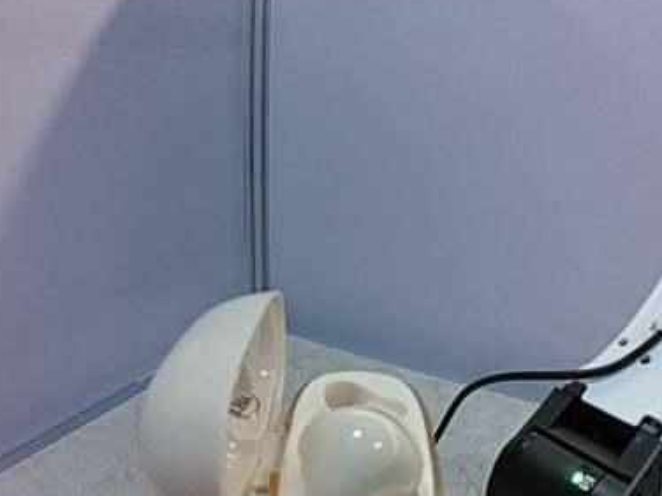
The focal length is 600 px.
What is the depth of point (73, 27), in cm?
64.8
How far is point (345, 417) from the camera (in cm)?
7.2
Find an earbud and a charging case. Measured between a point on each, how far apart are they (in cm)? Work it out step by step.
Earbud: pixel (360, 458), depth ≈ 6.7 cm
Charging case: pixel (219, 437), depth ≈ 7.0 cm
Offset in the image plane ≈ 1.7 cm
Depth offset = 7.0 − 6.7 = 0.3 cm
Total distance = √(offset in the image plane² + depth offset²) = √(1.7² + 0.3²) = 1.7 cm
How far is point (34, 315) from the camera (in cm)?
67.3
